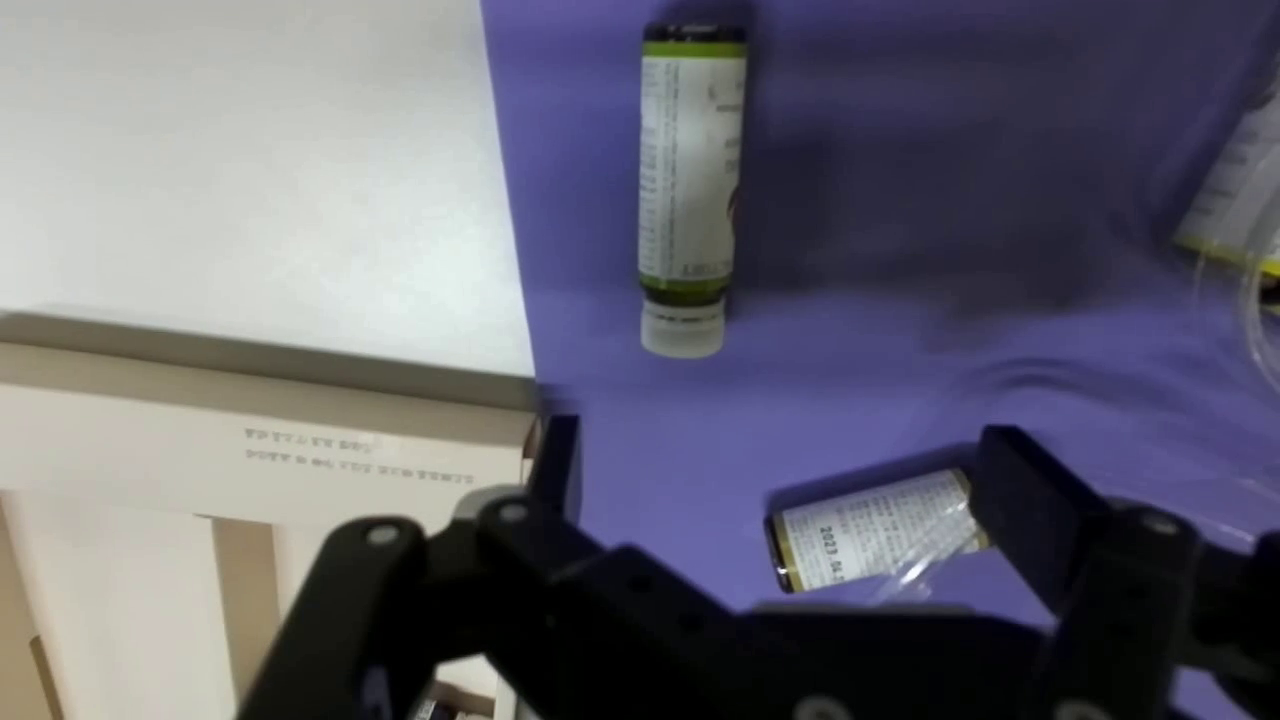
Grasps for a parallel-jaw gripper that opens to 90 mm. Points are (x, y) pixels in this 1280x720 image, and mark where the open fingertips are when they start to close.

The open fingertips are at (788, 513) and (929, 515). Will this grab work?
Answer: No

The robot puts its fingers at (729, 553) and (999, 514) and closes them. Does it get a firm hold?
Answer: Yes

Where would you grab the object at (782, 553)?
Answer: [[794, 612], [930, 400]]

